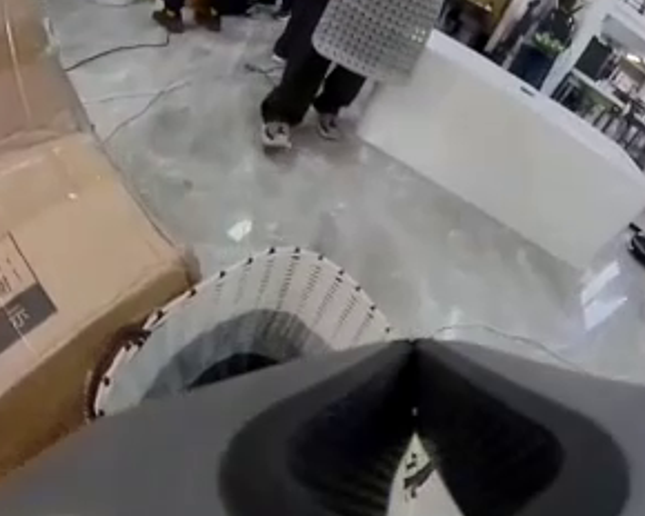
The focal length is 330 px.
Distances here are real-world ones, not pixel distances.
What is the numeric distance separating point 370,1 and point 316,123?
734 mm

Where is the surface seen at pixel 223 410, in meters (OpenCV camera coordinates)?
(-0.024, 0.036, 0.080)

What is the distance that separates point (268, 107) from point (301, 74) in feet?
0.645

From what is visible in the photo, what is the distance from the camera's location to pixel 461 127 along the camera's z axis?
1.279 m

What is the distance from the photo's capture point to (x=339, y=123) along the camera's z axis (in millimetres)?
1567

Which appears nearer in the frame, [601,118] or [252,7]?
[252,7]

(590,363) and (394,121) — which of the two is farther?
(394,121)

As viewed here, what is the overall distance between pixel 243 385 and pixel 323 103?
4.971ft

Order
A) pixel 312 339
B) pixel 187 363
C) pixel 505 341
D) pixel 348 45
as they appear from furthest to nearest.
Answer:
1. pixel 505 341
2. pixel 348 45
3. pixel 312 339
4. pixel 187 363

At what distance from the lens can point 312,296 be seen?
56.3cm

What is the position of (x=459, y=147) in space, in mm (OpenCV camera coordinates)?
(600, -481, 1337)

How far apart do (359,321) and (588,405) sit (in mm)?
455

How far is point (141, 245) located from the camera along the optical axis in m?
0.381

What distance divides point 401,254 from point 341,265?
0.783 feet

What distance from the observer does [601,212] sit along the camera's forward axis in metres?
1.197

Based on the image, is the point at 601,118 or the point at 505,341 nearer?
the point at 505,341

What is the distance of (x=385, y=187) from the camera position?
1349mm

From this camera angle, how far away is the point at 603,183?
1115 mm

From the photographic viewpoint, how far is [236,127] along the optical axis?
4.257 feet

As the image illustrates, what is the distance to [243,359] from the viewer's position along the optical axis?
2.155 ft

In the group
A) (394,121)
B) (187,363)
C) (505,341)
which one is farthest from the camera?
(394,121)

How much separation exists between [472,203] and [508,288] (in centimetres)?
47.8

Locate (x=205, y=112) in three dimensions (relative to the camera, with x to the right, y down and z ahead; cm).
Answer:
(-50.0, -57.1, 129.3)
